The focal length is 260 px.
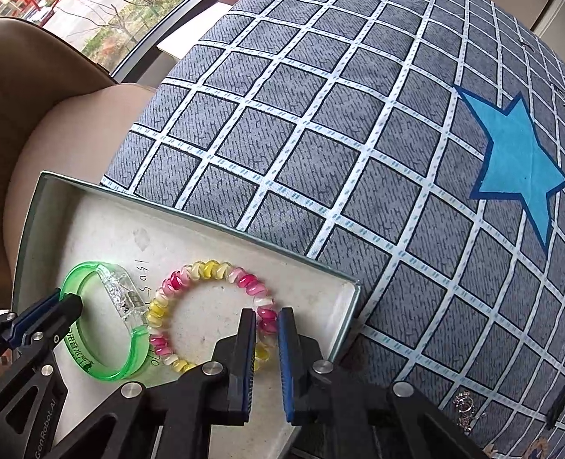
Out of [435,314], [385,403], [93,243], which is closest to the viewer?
[385,403]

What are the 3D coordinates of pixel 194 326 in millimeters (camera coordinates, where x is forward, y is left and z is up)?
(127, 46, -51)

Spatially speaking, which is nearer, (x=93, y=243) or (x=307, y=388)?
(x=307, y=388)

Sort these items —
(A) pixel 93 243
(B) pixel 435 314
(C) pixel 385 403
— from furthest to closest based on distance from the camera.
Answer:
(A) pixel 93 243 > (B) pixel 435 314 > (C) pixel 385 403

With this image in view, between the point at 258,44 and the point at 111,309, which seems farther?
the point at 258,44

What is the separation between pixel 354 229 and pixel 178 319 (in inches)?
4.11

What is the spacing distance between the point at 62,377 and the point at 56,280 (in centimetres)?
8.3

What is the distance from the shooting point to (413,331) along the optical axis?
4.73 inches

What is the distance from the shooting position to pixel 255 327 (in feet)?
0.329

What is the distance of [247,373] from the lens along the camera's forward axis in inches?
2.80

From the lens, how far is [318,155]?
14.1 cm

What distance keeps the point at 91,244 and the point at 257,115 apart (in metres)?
0.138

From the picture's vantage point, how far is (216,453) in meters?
0.114

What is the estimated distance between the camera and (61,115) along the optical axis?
339 millimetres

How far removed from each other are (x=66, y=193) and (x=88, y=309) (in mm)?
86

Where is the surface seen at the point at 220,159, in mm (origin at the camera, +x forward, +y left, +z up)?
(145, 35, 41)

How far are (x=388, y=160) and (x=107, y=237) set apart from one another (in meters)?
0.175

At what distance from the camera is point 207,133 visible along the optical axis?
14.8cm

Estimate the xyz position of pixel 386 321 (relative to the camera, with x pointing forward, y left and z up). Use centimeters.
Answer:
(12.3, -5.4, -4.6)

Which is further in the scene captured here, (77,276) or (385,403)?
(77,276)

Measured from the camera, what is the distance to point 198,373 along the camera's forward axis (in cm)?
6.6

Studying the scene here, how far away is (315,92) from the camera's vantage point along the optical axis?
0.146 meters

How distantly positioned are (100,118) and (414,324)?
0.468 metres
